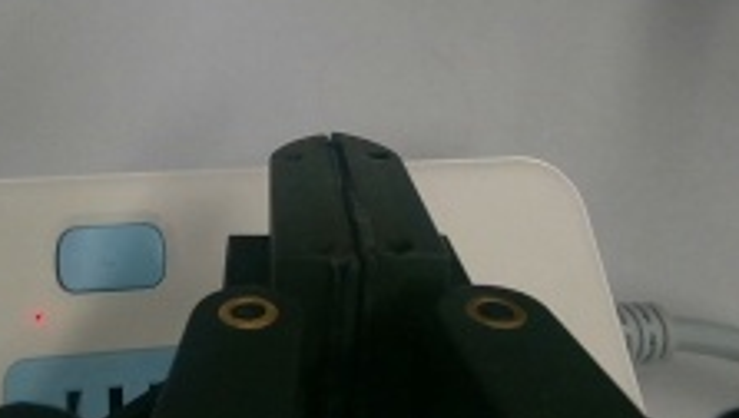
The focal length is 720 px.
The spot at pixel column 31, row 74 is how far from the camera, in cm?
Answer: 15.5 cm
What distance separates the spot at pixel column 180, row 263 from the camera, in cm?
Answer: 12.3 cm
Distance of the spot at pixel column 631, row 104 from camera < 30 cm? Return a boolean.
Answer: true
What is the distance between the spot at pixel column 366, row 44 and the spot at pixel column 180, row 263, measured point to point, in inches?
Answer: 3.4 in
